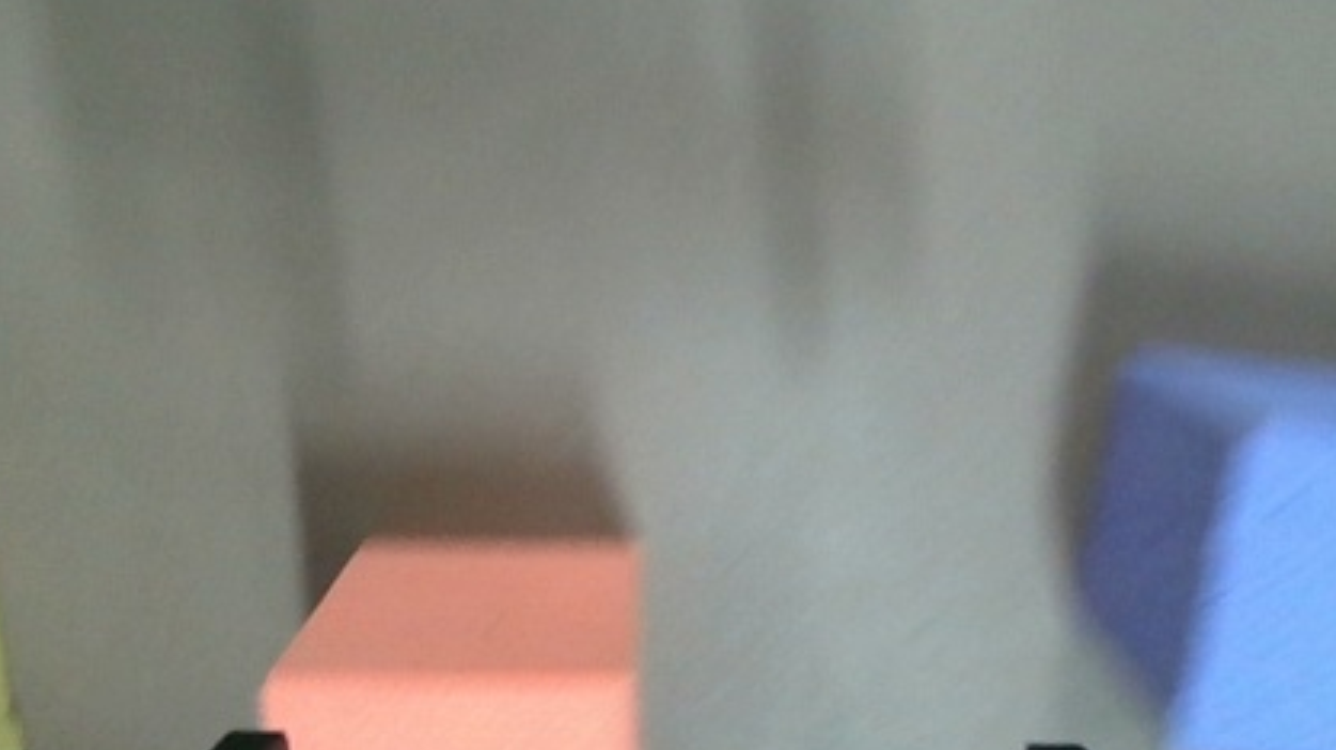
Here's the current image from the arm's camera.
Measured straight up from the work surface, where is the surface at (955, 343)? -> approximately 0.0 cm
